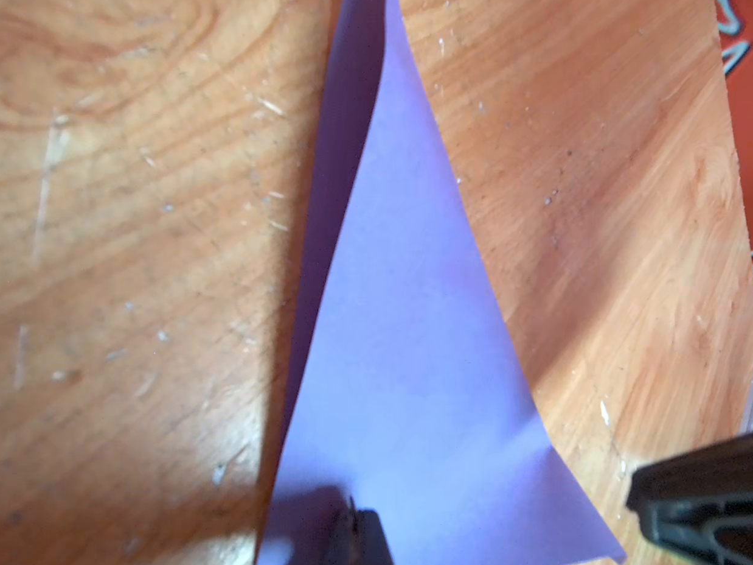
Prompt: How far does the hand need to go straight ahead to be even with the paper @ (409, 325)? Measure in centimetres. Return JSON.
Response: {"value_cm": 3.0}

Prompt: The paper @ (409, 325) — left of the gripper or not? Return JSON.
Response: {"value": false}

